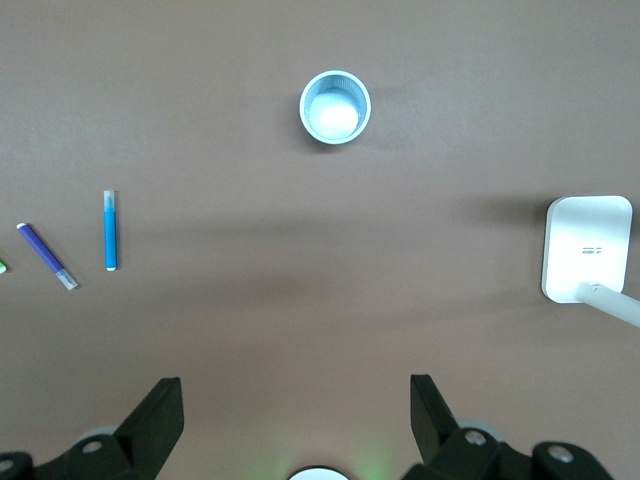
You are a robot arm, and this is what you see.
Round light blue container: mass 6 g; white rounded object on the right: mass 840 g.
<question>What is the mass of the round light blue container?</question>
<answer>The round light blue container has a mass of 6 g.</answer>
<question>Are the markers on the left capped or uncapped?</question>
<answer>capped</answer>
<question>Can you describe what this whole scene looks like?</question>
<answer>A plain greyish-brown surface is seen from above, with a round light blue container near the top and a few markers on the left. A white rounded rectangular object with an arm attached sits on the right. Two black gripper fingers reach in from the bottom edge, with part of a white round object between them.</answer>
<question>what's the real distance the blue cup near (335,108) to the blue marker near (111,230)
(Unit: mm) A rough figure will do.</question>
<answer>approx 405 mm</answer>
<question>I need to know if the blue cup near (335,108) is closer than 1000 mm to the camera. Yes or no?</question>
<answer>yes</answer>
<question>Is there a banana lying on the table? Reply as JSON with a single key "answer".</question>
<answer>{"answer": "no"}</answer>
